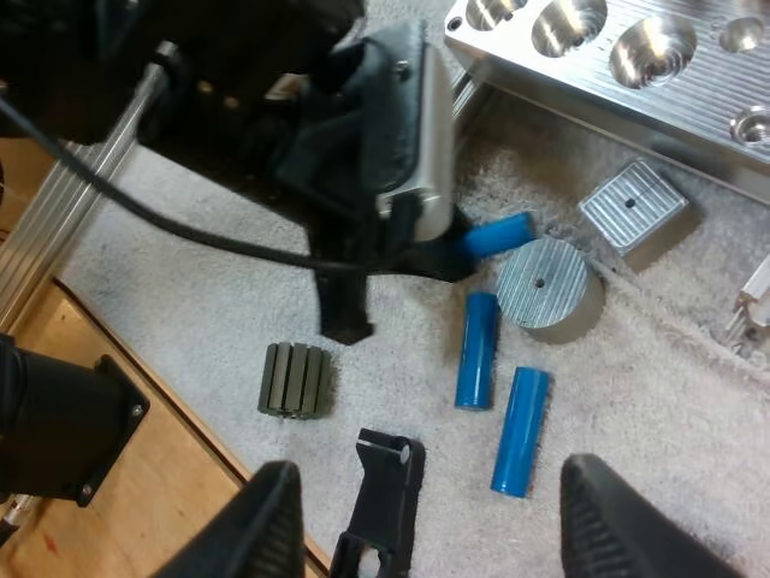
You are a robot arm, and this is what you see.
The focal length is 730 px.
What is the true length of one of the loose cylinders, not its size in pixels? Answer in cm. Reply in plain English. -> Estimated 6.3 cm.
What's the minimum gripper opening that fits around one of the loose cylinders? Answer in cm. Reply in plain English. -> Something like 1.8 cm.
